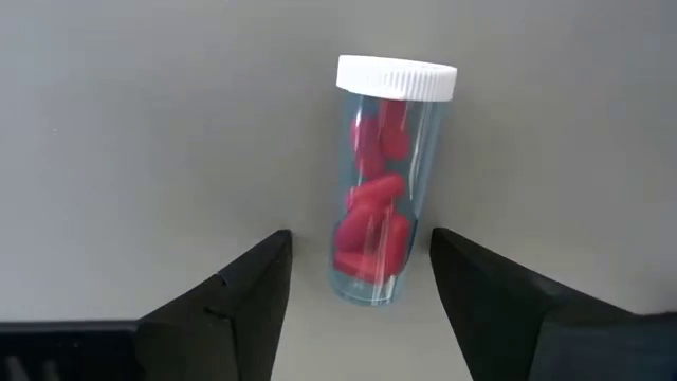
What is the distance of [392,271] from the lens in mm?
94

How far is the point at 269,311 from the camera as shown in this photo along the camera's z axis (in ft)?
0.264

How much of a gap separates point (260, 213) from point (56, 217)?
0.197 ft

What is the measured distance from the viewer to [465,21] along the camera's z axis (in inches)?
3.32

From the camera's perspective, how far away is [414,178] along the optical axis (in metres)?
0.087

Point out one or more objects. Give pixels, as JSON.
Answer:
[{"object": "clear medicine bottle", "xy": [382, 201]}]

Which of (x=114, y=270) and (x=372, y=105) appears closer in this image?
(x=372, y=105)

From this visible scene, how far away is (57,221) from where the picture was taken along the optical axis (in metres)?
0.100

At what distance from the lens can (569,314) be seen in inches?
2.24

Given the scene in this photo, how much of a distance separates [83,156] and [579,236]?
5.81 inches

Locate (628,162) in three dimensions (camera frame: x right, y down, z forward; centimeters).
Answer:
(8.4, -0.8, 9.7)

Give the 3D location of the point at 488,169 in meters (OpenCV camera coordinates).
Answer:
(0.044, -0.006, 0.098)

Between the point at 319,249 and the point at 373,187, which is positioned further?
the point at 319,249

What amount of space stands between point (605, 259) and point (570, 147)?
42 millimetres

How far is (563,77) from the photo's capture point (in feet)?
0.292

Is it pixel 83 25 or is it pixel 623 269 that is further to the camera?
pixel 623 269

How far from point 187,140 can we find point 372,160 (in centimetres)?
5.0

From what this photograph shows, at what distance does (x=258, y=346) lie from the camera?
74 millimetres
